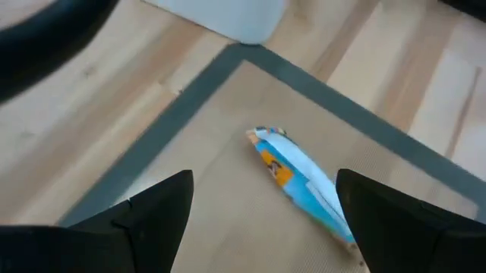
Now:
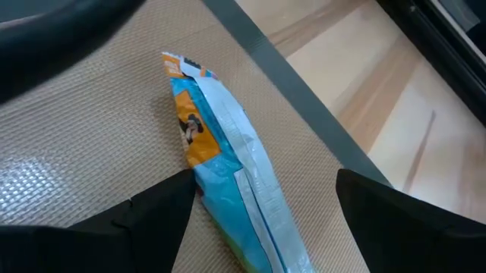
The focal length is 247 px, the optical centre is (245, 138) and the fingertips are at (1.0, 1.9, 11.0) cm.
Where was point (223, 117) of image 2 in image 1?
[289, 156]
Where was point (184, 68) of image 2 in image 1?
[258, 135]
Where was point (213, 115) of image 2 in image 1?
[283, 157]
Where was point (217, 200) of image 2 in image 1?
[302, 200]
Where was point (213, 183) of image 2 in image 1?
[296, 193]
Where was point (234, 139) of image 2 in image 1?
[298, 166]
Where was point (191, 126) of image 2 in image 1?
[274, 166]
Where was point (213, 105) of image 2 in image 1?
[281, 151]
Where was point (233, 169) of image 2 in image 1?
[304, 182]
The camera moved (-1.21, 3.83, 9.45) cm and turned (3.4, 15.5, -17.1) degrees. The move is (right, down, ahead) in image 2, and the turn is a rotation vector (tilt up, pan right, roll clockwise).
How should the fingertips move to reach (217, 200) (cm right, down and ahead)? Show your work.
Match in image 1: (302, 200)
Lens distortion: small
Corrected for the turn = (302, 200) rotated by (-3.4, -15.5, 17.1) degrees = (213, 219)
Disparity in y = 219 − 200 = 19 px
Pixels from centre = 219 − 138 = 81 px
Depth = (focal length × move down − pixels from centre × move ahead) ÷ disparity = (247 × 3.83 − 81 × 9.45) ÷ 19 = (946.01 − 765.45) ÷ 19 = 180.56 ÷ 19 = 9.5 cm
Right of the camera = (x − centre x) × depth ÷ focal length = (217 − 245) × 9.5 ÷ 247 = -1.1 cm
Down from the camera = (y − centre y) × depth ÷ focal length = (200 − 138) × 9.5 ÷ 247 = 2.4 cm
Offset = (right, down, depth) − fingertips = (-1.1, 2.4, 9.5) − (1.0, 1.9, 11.0) = (-2.1, 0.5, -1.5) cm
Between the fingers? maybe
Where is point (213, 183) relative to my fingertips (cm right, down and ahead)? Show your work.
Match in image 1: (296, 193)
Lens distortion: small
Corrected for the turn = (296, 193) rotated by (-3.4, -15.5, 17.1) degrees = (209, 211)
Disparity in y = 211 − 183 = 28 px
Pixels from centre = 211 − 138 = 73 px
Depth = (focal length × move down − pixels from centre × move ahead) ÷ disparity = (247 × 3.83 − 73 × 9.45) ÷ 28 = (946.01 − 689.85) ÷ 28 = 256.16 ÷ 28 = 9.1 cm
Right of the camera = (x − centre x) × depth ÷ focal length = (213 − 245) × 9.1 ÷ 247 = -1.2 cm
Down from the camera = (y − centre y) × depth ÷ focal length = (183 − 138) × 9.1 ÷ 247 = 1.7 cm
Offset = (right, down, depth) − fingertips = (-1.2, 1.7, 9.1) − (1.0, 1.9, 11.0) = (-2.2, -0.2, -1.9) cm
Between the fingers? maybe
